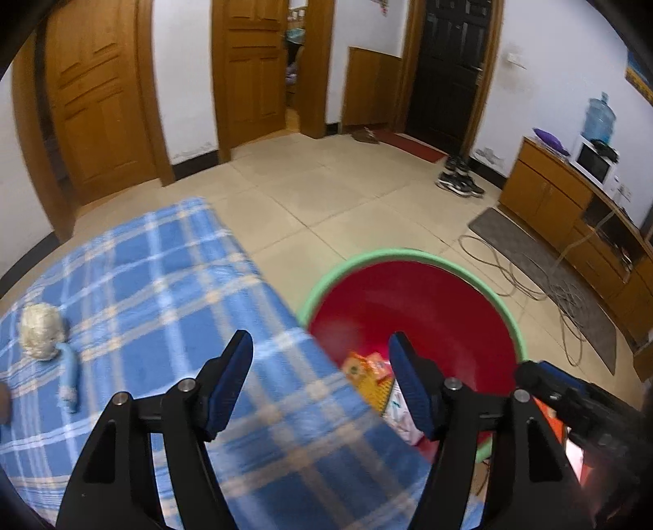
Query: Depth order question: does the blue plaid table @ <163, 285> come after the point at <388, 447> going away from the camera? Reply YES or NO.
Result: YES
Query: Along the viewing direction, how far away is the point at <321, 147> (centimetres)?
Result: Its depth is about 185.4 centimetres.
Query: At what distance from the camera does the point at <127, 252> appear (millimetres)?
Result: The depth is 235 millimetres.
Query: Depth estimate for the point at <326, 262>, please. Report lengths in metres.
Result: Roughly 1.013 metres.
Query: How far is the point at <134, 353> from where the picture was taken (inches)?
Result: It's roughly 6.4 inches from the lens.
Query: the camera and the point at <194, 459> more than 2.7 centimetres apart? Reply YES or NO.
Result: YES
